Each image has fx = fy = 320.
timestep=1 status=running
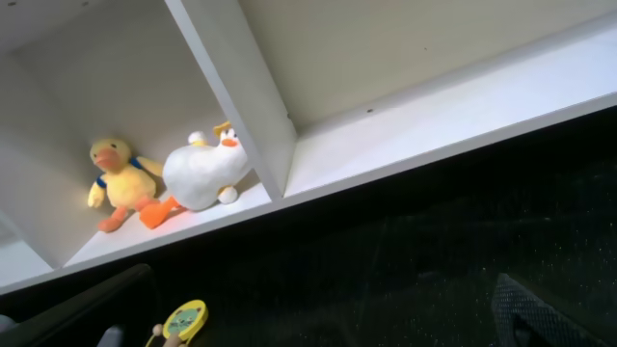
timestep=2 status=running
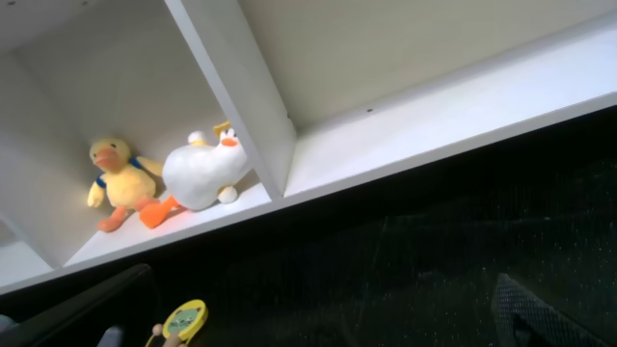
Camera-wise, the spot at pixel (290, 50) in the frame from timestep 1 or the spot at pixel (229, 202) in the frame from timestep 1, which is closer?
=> spot at pixel (229, 202) in the frame from timestep 1
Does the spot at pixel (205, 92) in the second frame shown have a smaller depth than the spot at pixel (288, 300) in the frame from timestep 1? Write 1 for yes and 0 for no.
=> 0
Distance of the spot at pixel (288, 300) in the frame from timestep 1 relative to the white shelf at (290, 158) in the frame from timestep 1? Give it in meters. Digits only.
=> 0.167
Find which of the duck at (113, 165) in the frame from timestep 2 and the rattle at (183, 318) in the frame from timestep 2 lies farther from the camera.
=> duck
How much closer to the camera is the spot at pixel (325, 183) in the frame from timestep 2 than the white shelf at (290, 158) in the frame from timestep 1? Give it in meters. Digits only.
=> 0.083
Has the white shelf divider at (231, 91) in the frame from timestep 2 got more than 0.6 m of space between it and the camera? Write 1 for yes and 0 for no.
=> 0
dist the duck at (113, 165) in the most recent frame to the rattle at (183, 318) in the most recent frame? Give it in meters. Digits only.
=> 0.239
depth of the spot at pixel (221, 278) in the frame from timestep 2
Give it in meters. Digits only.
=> 0.403
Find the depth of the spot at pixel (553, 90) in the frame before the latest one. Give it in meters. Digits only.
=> 0.290
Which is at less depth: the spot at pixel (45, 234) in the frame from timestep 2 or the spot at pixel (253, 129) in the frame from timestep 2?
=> spot at pixel (253, 129) in the frame from timestep 2
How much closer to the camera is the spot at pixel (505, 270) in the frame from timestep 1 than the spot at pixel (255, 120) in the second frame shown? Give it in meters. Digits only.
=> 0.065
